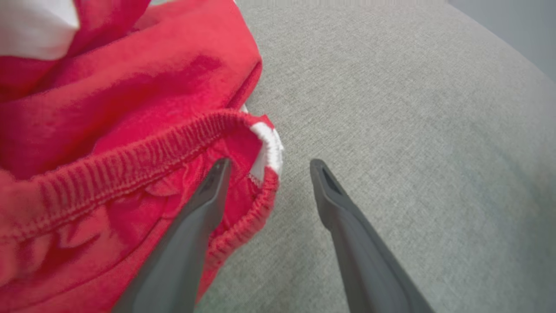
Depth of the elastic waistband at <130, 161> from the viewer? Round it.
About 8 cm
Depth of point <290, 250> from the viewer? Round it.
About 10 cm
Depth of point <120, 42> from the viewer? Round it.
About 9 cm
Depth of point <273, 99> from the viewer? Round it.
About 14 cm
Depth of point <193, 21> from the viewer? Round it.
About 10 cm
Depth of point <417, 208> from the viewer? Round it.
About 13 cm
